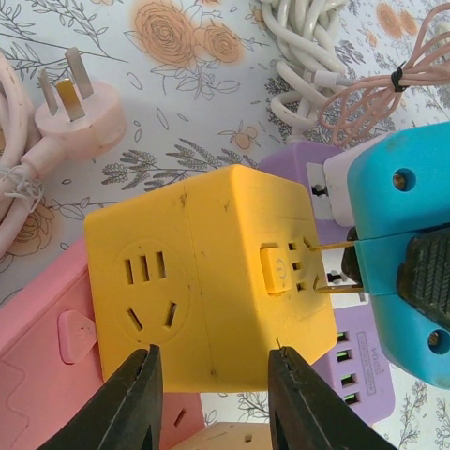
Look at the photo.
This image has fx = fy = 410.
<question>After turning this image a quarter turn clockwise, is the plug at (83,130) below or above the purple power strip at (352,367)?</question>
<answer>Above.</answer>
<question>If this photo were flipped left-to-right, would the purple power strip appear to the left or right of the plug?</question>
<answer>Left.</answer>
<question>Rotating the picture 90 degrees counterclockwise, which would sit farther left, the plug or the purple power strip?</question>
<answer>The plug.</answer>
